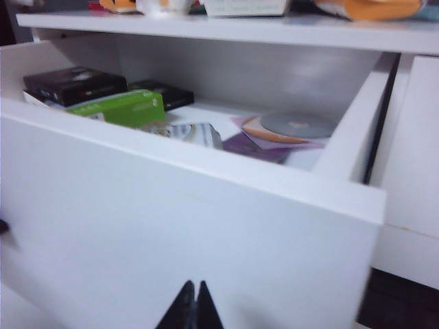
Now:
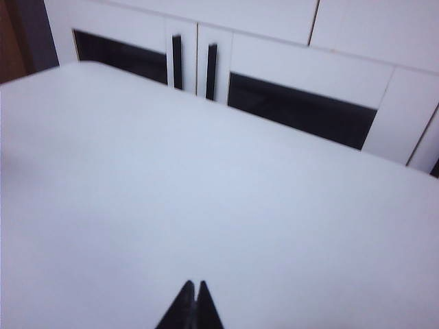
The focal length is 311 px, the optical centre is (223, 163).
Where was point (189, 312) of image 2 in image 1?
on the gripper
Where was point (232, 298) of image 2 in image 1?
out of view
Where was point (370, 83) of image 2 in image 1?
out of view
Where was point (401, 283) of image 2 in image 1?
out of view
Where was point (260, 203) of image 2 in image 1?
out of view
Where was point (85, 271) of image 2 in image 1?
out of view
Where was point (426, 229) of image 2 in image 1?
out of view
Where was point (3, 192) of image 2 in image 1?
out of view
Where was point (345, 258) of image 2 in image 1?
out of view
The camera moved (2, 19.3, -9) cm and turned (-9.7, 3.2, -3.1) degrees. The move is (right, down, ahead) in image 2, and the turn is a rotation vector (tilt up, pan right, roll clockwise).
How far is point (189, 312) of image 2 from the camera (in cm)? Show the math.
Match in image 1: it moves with the camera, so can't triangulate
Estimated depth ≈ 8.0 cm
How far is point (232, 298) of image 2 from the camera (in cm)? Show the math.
Match in image 1: out of view, so can't triangulate
Estimated depth ≈ 26.8 cm
